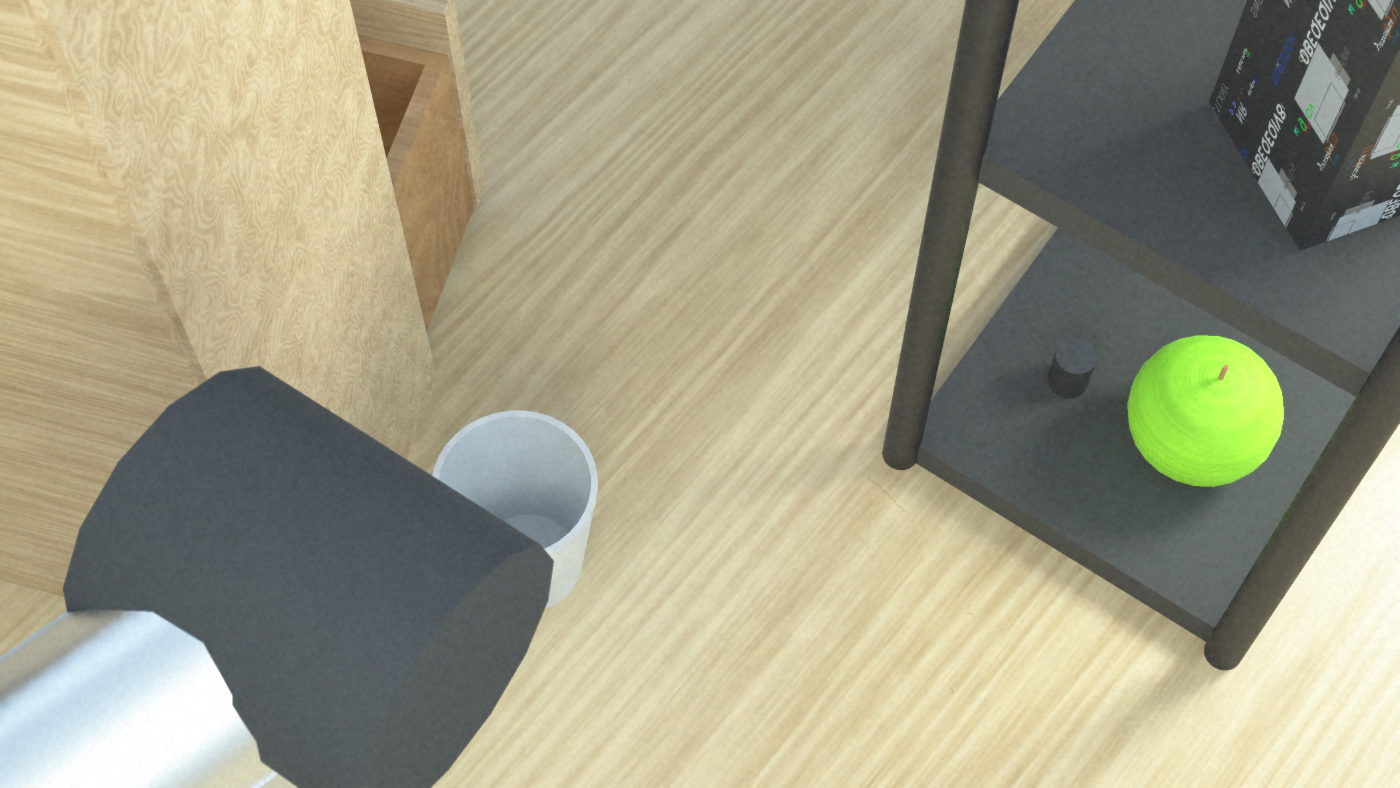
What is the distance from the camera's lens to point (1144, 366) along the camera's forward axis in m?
0.96

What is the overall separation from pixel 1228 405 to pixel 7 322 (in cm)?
51.8

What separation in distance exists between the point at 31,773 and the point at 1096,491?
57.9 centimetres

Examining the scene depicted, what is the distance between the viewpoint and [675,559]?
977 millimetres

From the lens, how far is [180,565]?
523mm

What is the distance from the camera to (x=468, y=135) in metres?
1.01

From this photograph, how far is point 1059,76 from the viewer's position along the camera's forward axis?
2.575 feet

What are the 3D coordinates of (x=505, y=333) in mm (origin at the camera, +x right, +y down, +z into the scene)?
(-96, -30, 1033)

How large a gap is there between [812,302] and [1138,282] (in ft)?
0.53

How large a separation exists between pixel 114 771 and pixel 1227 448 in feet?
1.84

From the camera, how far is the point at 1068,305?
102.1cm

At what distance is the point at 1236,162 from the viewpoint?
767 mm

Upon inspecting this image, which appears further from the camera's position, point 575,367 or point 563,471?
point 575,367

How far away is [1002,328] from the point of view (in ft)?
3.33

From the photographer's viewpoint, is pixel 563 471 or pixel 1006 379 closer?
pixel 563 471

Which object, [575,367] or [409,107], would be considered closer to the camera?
[409,107]

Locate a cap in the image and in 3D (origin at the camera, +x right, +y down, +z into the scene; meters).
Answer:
(1072, 368), at (0.174, -0.012, 0.976)

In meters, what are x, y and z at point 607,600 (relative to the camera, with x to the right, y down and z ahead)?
(-0.043, 0.096, 0.968)
